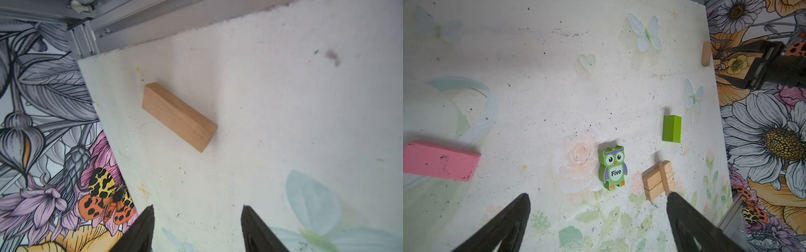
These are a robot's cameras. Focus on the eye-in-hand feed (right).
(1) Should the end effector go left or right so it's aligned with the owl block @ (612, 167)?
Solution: right
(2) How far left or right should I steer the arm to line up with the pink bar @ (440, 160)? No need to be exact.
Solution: 7 in to the left
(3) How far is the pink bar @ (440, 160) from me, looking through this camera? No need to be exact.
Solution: 6 in
